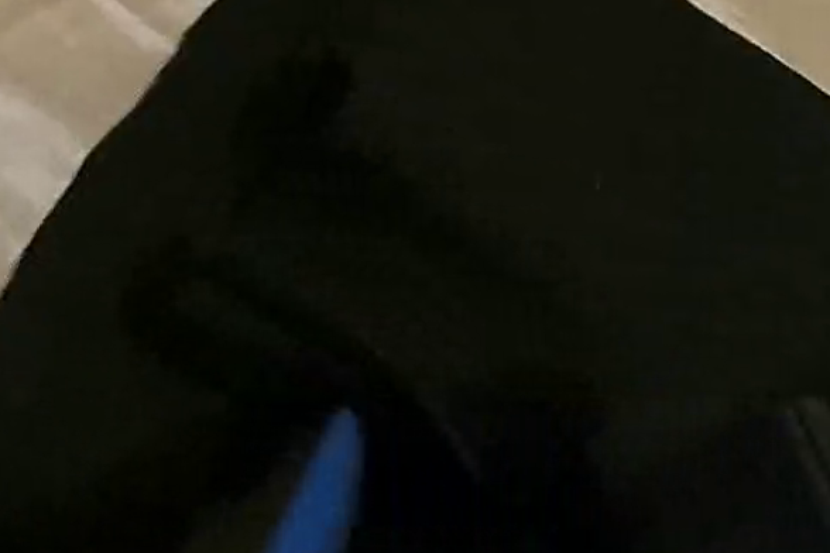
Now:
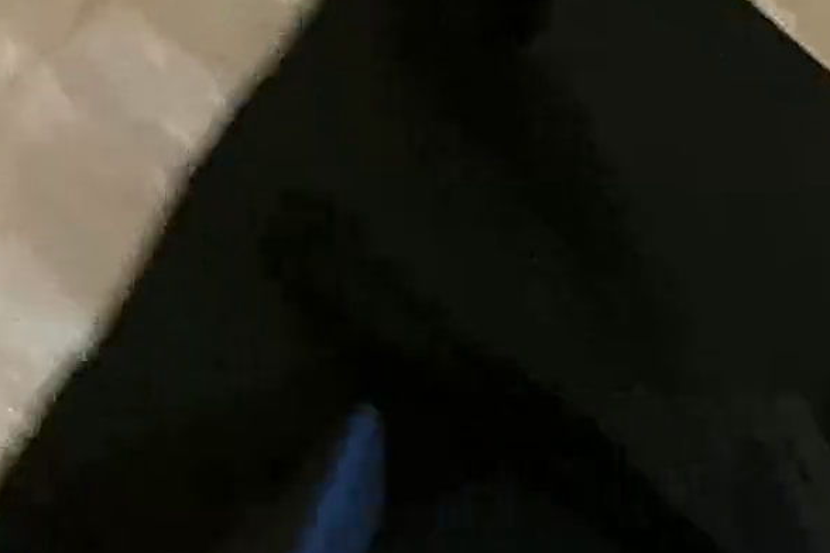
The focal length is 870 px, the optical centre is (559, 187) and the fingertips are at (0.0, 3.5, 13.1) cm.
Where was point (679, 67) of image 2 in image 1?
[601, 78]
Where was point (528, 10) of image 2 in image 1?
[415, 29]
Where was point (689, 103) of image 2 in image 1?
[613, 115]
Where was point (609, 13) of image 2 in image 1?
[512, 23]
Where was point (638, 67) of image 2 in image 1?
[550, 82]
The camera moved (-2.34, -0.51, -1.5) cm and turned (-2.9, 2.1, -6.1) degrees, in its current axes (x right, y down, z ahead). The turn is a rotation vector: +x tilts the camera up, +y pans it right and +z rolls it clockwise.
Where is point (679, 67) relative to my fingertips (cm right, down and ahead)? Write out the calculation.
In image 1: (601, 78)
Lens distortion: small
Corrected for the turn = (601, 78) rotated by (2.9, -2.1, 6.1) degrees = (583, 37)
Disparity in x = 583 - 679 = -96 px
Pixels from centre = 583 - 559 = 24 px
Depth = (focal length * move right - pixels from centre * move ahead) / disparity = (870 * (-2.34) - 24 * (-1.5)) / (-96) = (-2035.8 - (-36)) / (-96) = -1999.8 / (-96) = 20.8 cm
Right of the camera = (x - centre x) * depth / focal length = (679 - 559) * 20.8 / 870 = 2.9 cm
Down from the camera = (y - centre y) * depth / focal length = (67 - 187) * 20.8 / 870 = -2.9 cm
Offset = (right, down, depth) - fingertips = (2.9, -2.9, 20.8) - (0.0, 3.5, 13.1) = (2.9, -6.4, 7.7) cm
Is that point where the fingertips would close? no
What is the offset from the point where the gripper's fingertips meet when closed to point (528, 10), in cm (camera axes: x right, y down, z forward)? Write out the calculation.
In image 1: (415, 29)
Lens distortion: small
Corrected for the turn = (415, 29) rotated by (2.9, -2.1, 6.1) degrees = (401, -35)
Disparity in x = 401 - 528 = -127 px
Pixels from centre = 401 - 559 = -158 px
Depth = (focal length * move right - pixels from centre * move ahead) / disparity = (870 * (-2.34) - (-158) * (-1.5)) / (-127) = (-2035.8 - 237) / (-127) = -2272.8 / (-127) = 17.9 cm
Right of the camera = (x - centre x) * depth / focal length = (528 - 559) * 17.9 / 870 = -0.6 cm
Down from the camera = (y - centre y) * depth / focal length = (10 - 187) * 17.9 / 870 = -3.6 cm
Offset = (right, down, depth) - fingertips = (-0.6, -3.6, 17.9) - (0.0, 3.5, 13.1) = (-0.6, -7.1, 4.8) cm
Is that point where the fingertips would close? no
